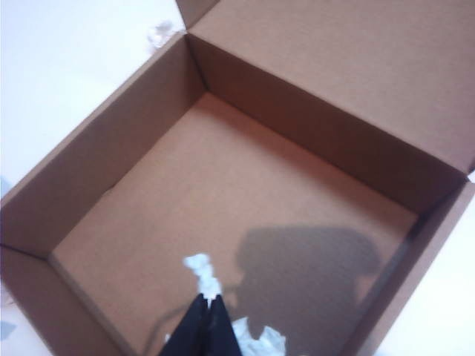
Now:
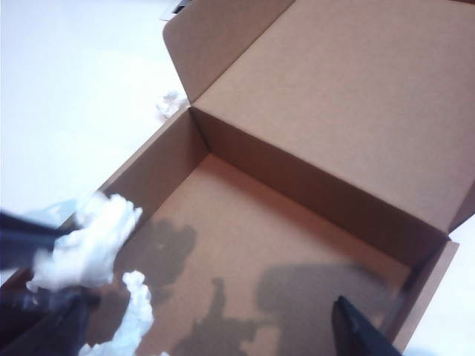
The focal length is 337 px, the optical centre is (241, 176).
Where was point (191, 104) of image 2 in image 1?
[187, 31]
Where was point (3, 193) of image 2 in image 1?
out of view
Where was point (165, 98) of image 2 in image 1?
[157, 29]
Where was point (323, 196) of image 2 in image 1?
[329, 137]
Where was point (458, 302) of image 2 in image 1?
[464, 250]
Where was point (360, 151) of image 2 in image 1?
[375, 85]
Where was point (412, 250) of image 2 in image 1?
[422, 195]
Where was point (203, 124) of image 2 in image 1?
[200, 55]
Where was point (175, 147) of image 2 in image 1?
[169, 80]
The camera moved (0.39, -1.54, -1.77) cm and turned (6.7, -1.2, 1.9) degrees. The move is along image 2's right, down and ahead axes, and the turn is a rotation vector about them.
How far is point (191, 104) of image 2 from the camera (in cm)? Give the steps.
In image 1: (187, 31)
Lens distortion: small
Without the rotation = (187, 31) rotated by (-6.7, 1.2, -1.9) degrees = (192, 78)
Parallax in y = 78 - 104 = -26 px
Pixels from centre = 78 - 176 = -98 px
Depth = (focal length * move down - pixels from centre * move ahead) / parallax = (337 * (-1.54) - (-98) * (-1.77)) / (-26) = (-518.98 - 173.46) / (-26) = -692.44 / (-26) = 26.6 cm
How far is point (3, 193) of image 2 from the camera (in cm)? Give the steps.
In image 1: out of view, so can't triangulate
Depth ≈ 34.4 cm
